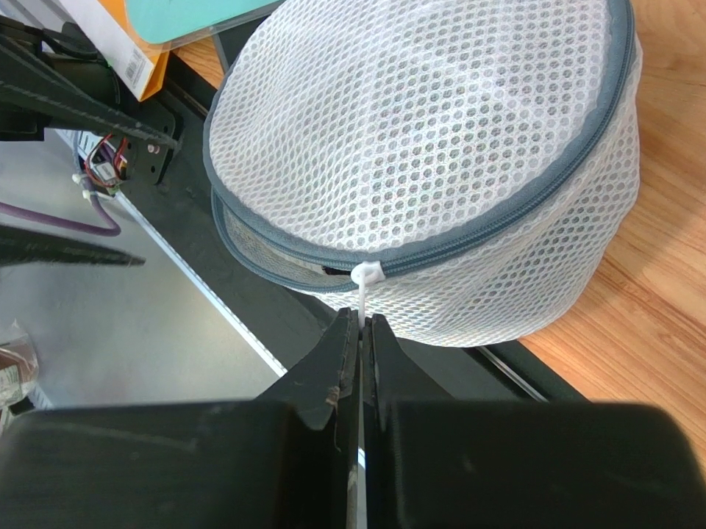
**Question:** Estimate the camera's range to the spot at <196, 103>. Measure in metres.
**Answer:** It's about 0.401 metres away.

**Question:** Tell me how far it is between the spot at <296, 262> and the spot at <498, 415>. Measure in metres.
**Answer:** That's roughly 0.137 metres.

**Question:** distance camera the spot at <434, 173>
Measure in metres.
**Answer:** Estimated at 0.146 metres.

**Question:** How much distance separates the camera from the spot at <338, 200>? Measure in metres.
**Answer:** It's about 0.158 metres away.

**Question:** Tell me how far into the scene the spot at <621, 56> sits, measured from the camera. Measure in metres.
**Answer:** It's roughly 0.140 metres from the lens.

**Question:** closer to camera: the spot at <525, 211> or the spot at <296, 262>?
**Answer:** The nearer one is the spot at <525, 211>.

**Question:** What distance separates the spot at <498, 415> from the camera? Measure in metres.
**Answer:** Its depth is about 0.033 metres.

